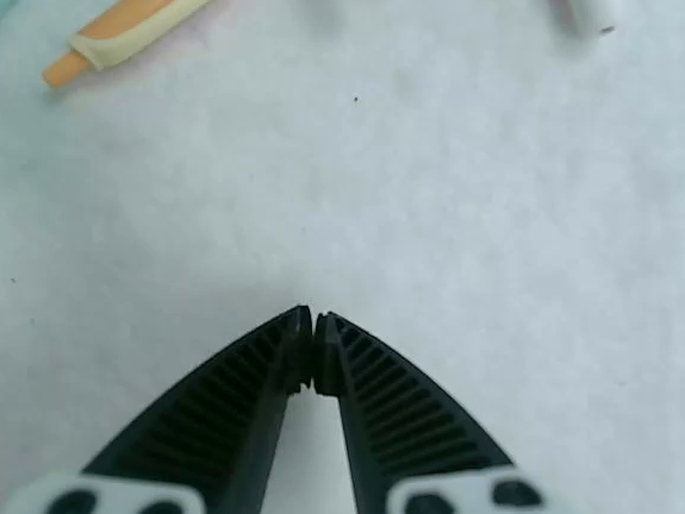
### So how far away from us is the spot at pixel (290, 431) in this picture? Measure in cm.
13.9 centimeters from the camera.

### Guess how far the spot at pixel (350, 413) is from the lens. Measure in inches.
The spot at pixel (350, 413) sits about 3.9 inches away.

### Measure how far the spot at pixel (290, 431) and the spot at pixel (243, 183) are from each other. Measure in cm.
It comes to 6.6 centimeters.

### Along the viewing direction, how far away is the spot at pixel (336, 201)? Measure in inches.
Close to 5.7 inches.

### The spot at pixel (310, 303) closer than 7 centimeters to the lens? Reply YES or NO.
NO

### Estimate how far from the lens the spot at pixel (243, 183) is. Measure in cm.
Estimated at 14.6 centimeters.

